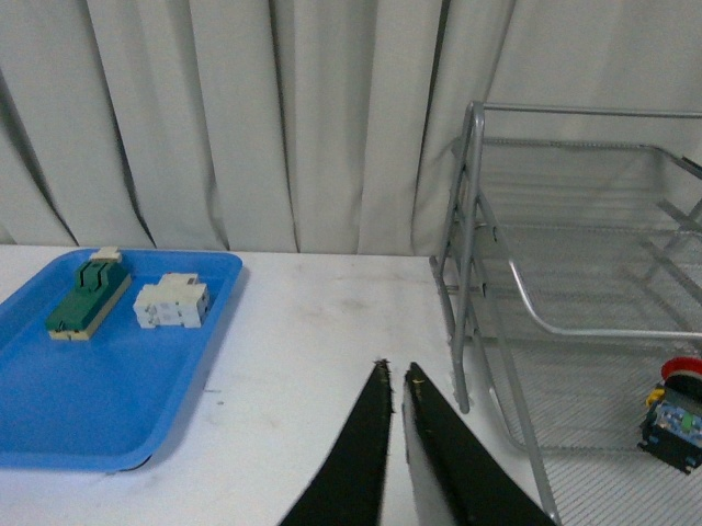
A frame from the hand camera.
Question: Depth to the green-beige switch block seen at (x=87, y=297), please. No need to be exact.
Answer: It's 53 cm away.

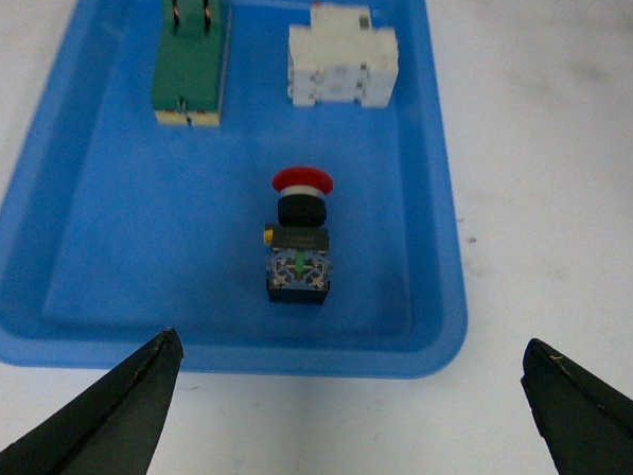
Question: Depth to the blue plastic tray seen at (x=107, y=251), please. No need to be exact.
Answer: It's 26 cm away.

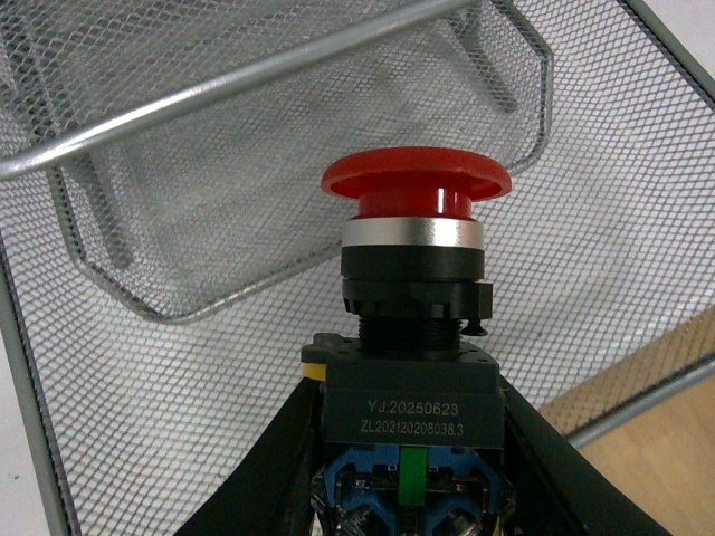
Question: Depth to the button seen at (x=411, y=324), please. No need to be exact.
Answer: It's 8 cm away.

